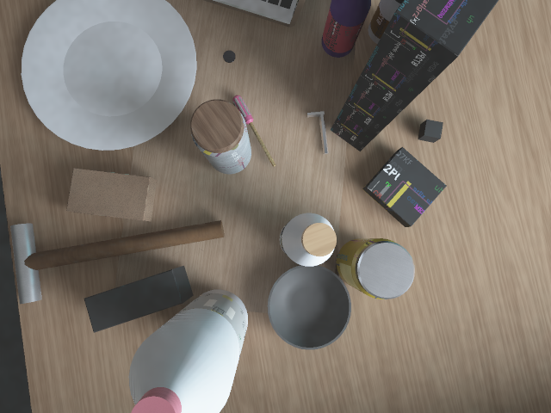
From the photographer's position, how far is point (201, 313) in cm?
38.4

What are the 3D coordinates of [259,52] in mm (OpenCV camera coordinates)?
(-24, -236, 595)

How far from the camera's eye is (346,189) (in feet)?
1.90

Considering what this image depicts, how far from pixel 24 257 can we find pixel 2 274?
0.891 ft

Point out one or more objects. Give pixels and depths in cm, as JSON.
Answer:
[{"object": "jar", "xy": [376, 267], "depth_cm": 43.9}, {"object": "box", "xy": [112, 194], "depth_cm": 53.9}, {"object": "bottle", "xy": [312, 239], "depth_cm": 34.2}]

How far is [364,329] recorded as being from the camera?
563 mm

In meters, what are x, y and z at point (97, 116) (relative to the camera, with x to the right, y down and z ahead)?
(-0.266, -0.134, 0.578)

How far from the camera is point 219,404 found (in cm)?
31.8

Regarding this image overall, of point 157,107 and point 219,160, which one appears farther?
point 157,107

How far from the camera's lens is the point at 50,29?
0.58 meters

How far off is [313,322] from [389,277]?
166mm

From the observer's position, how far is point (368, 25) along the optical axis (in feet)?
1.98

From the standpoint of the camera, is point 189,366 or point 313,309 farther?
point 313,309

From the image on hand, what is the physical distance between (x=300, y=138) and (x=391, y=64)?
254mm

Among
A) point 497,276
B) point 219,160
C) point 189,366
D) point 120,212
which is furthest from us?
point 497,276

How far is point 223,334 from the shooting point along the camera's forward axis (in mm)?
358

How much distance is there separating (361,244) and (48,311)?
0.45 metres

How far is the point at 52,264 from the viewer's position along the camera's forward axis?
1.780ft
